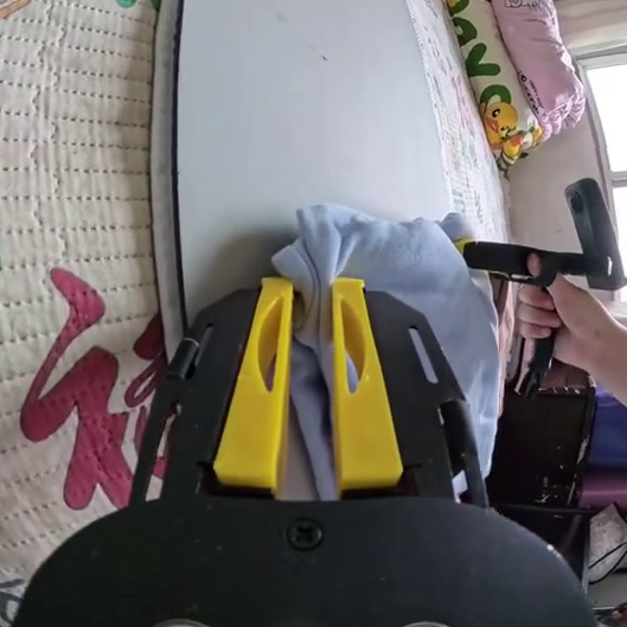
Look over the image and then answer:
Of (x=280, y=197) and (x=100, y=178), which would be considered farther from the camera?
(x=280, y=197)

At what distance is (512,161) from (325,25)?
1176 millimetres

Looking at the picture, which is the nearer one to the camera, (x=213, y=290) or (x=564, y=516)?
(x=213, y=290)

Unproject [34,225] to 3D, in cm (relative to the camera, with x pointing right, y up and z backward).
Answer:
(-9.1, 2.6, -8.3)

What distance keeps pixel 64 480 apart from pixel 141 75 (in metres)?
0.16

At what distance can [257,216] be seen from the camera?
0.487 feet

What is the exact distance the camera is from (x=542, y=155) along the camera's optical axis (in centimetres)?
114.5

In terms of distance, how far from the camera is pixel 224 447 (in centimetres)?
6.9

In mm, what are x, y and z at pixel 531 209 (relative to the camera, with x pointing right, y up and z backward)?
(971, 437, -1235)

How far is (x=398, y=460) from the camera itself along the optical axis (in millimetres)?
67

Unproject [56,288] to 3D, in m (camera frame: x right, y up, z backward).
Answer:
(-0.084, 0.006, -0.090)

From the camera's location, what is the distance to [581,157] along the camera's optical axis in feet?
3.42

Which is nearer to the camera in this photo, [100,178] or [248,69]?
[100,178]

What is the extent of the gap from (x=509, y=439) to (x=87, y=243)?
1.23 m

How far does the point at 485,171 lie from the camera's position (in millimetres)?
729

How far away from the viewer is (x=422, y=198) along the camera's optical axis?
1.060 feet

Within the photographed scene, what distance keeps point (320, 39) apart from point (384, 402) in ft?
0.80

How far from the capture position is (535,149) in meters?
1.16

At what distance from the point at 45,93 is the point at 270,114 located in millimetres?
110

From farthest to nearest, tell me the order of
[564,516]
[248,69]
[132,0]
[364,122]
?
1. [564,516]
2. [364,122]
3. [248,69]
4. [132,0]

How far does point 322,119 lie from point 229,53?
0.08m

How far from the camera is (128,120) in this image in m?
0.10

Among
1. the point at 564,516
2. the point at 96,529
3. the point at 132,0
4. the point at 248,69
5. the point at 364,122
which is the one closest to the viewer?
the point at 96,529
